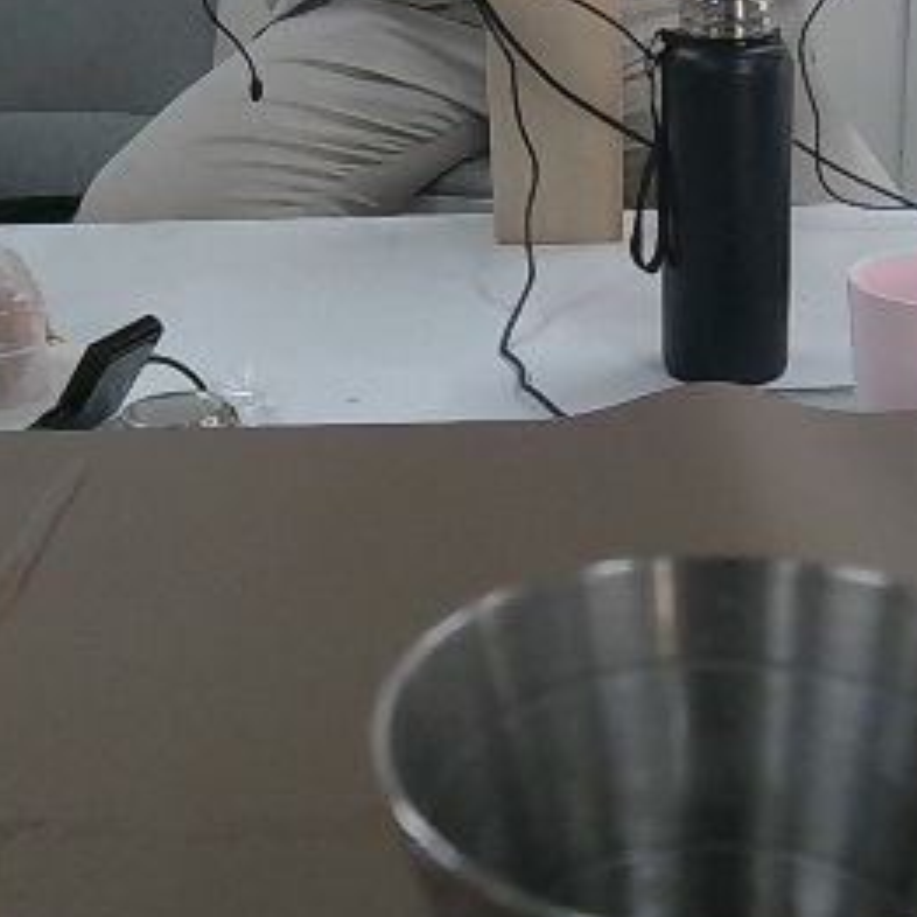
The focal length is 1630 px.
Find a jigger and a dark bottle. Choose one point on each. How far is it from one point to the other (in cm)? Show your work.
Jigger: pixel (754, 820), depth ≈ 22.7 cm
Dark bottle: pixel (729, 82), depth ≈ 84.0 cm
Difference across the image ≈ 21.3 cm
Depth difference = 84.0 − 22.7 = 61.3 cm
Straight-line distance = √(difference across the image² + depth difference²) = √(21.3² + 61.3²) = 64.9 cm
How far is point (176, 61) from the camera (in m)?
2.278
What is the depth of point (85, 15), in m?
2.279
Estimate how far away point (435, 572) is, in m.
0.473
